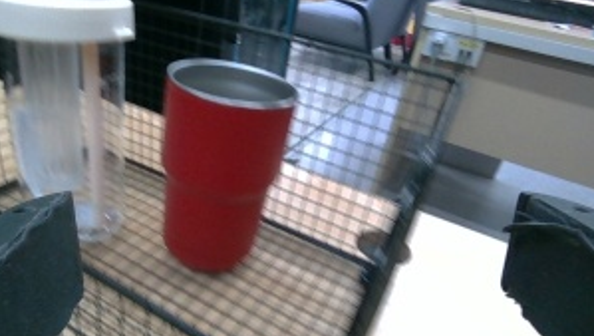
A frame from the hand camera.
Operator: If I'm looking through this camera, how far away is the spot at (364, 265)?
Robot: 35.5 cm.
Operator: I'm checking: the spot at (451, 259) further than 20 cm from the camera?
Robot: Yep.
Operator: depth from camera for the cup seen at (225, 173)
Not visible? Then just say "None".
Robot: 26.0 cm.
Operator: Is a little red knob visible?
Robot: Nope.
